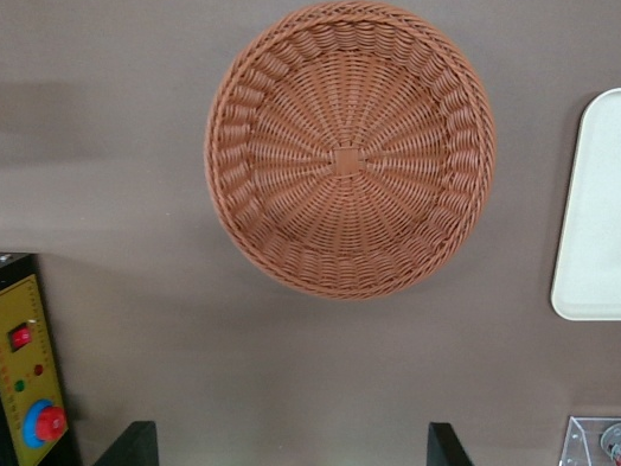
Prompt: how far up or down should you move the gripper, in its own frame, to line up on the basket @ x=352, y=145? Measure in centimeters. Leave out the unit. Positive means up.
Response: 14.3

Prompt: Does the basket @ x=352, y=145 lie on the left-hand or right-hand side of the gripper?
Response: right

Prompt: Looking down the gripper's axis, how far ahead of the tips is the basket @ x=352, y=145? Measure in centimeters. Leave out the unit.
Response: 36.3

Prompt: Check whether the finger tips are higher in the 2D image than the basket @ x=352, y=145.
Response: no

